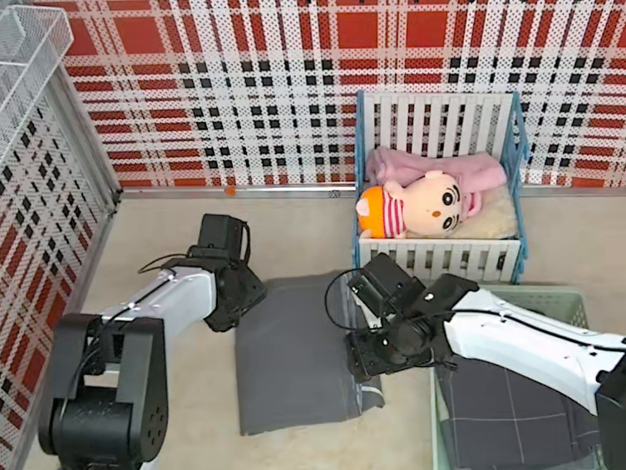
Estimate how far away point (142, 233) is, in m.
1.171
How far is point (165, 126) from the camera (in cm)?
117.2
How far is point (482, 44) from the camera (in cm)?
104.0
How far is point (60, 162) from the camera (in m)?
1.109
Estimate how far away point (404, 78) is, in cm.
109.7
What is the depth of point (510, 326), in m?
0.597
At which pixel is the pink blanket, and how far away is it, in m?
(384, 165), 1.083 m
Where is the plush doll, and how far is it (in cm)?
(431, 204), 101.3 cm
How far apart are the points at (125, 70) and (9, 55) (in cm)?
20.1
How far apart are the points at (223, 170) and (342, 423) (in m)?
0.616
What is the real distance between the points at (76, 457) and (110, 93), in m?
0.771
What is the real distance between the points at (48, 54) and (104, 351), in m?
0.487
